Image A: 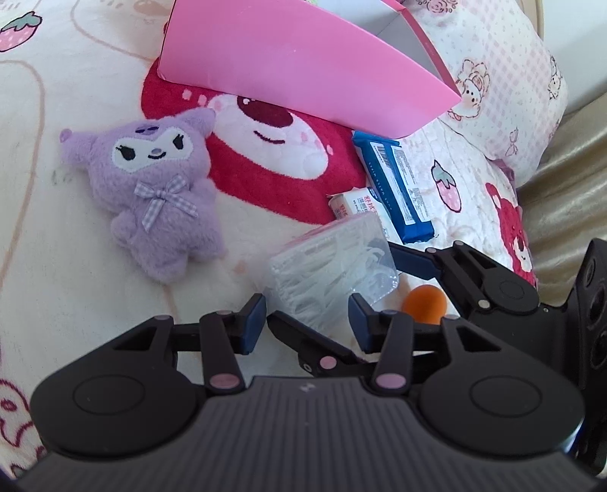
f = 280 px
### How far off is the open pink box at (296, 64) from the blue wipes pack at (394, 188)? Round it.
about 14 cm

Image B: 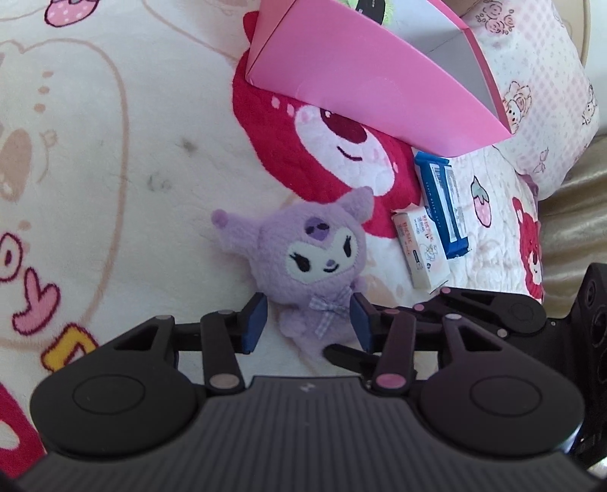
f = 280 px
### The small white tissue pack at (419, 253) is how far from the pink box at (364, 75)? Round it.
about 16 cm

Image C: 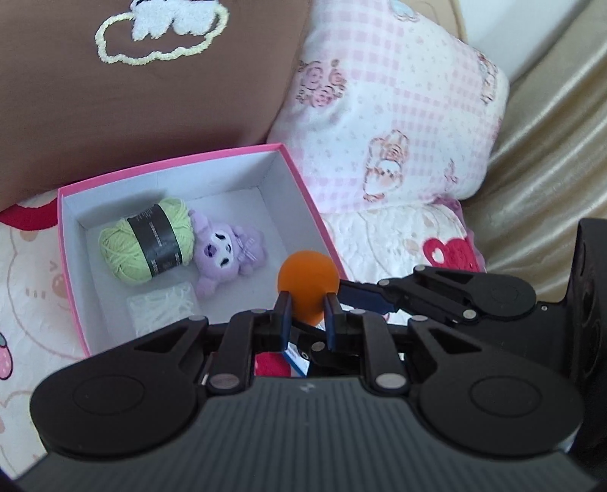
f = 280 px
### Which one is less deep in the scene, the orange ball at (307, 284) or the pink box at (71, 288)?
the orange ball

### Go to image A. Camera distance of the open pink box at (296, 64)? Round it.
about 20 cm

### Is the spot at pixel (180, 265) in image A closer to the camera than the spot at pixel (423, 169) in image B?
yes

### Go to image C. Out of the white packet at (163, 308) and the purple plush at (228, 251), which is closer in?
the white packet

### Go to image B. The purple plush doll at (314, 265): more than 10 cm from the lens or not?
yes

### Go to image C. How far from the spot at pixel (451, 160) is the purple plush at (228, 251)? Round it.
about 50 cm

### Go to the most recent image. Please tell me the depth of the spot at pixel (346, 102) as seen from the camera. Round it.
about 38 cm

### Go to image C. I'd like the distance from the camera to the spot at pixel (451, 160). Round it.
about 55 cm

